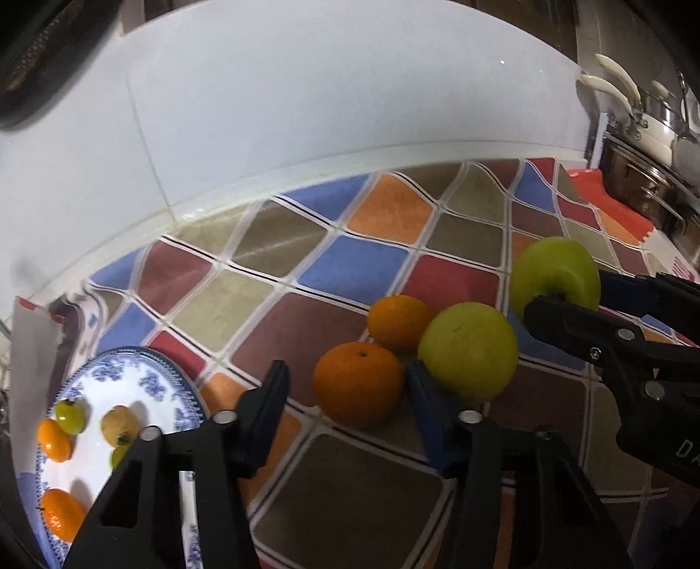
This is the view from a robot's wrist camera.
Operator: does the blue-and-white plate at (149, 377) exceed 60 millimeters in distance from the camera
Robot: Yep.
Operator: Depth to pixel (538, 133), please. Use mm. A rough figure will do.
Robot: ~279 millimeters.
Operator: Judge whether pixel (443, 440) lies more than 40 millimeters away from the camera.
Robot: Yep.
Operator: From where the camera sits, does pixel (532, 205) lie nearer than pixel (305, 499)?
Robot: Nope.
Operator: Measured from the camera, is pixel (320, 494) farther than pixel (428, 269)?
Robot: Nope.
